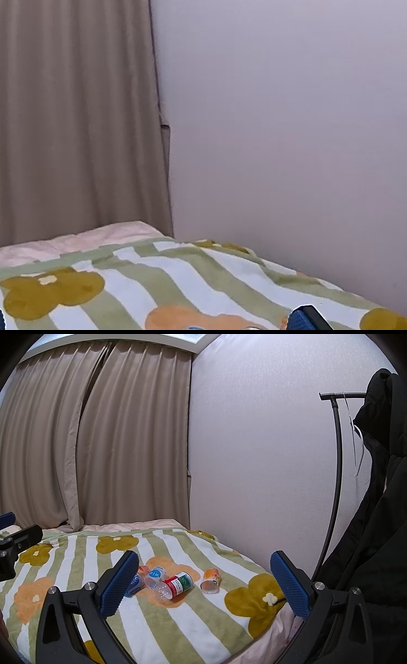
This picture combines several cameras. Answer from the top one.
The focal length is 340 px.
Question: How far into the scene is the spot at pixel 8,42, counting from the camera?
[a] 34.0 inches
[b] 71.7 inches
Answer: a

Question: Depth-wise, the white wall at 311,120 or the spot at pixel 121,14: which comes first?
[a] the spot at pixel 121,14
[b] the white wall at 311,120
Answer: b

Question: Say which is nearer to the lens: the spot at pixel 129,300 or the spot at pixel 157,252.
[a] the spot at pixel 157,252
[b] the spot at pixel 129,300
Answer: b

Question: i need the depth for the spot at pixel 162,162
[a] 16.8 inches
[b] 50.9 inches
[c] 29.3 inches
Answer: b

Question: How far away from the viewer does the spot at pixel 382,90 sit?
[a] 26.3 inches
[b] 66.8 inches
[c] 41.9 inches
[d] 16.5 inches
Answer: a

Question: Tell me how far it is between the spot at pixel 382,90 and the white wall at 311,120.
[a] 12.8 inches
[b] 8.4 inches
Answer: b

